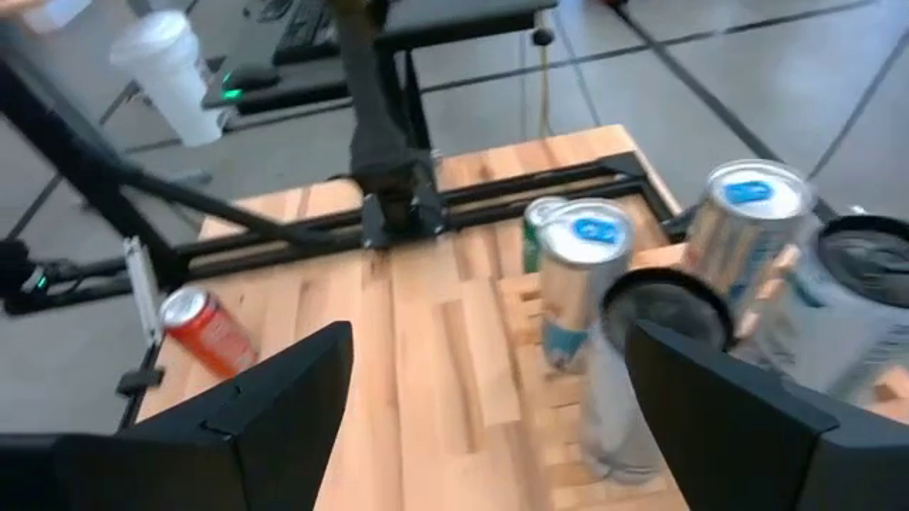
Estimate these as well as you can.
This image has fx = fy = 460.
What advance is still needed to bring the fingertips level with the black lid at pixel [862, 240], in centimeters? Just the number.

10.1

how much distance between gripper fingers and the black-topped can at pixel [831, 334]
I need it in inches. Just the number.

7.4

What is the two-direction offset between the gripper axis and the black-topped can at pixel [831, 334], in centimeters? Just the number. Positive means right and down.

(+16.0, +4.8)

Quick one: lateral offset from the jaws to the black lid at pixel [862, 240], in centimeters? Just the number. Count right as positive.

+17.7

